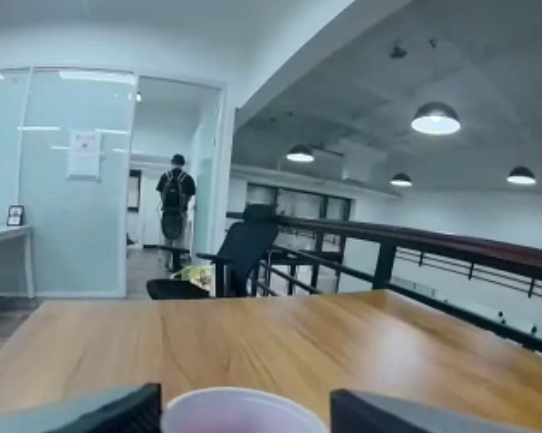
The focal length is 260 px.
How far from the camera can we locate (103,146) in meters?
2.293

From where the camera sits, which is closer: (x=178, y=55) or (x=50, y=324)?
(x=50, y=324)

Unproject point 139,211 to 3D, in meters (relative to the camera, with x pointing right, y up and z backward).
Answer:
(-2.565, 0.162, -4.716)

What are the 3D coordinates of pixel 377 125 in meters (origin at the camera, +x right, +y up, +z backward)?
(2.254, 1.962, -5.400)

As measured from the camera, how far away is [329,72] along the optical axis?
3.764m

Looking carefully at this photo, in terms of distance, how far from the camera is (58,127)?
6.827 feet

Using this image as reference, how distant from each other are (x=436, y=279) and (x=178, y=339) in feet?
18.779

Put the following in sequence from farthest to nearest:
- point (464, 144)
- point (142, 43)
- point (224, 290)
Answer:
1. point (464, 144)
2. point (142, 43)
3. point (224, 290)

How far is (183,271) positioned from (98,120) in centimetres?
182.7

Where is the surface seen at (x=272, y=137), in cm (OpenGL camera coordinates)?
(4.9, 165.4, -545.7)

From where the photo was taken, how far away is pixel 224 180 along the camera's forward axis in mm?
2778

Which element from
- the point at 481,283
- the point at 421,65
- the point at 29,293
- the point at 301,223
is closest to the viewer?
the point at 301,223

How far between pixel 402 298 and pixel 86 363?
840 millimetres

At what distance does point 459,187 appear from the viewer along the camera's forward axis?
4892 mm

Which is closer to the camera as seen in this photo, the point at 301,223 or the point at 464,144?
the point at 301,223

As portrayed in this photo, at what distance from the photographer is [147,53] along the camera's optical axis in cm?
237.9

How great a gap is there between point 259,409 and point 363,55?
13.319 ft

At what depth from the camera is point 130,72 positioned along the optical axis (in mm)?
2335

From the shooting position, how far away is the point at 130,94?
2387 mm

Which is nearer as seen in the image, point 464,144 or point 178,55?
point 178,55

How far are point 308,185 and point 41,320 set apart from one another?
19.303ft

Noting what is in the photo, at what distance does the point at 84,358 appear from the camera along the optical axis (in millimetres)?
276

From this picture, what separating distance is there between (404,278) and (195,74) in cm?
540.7
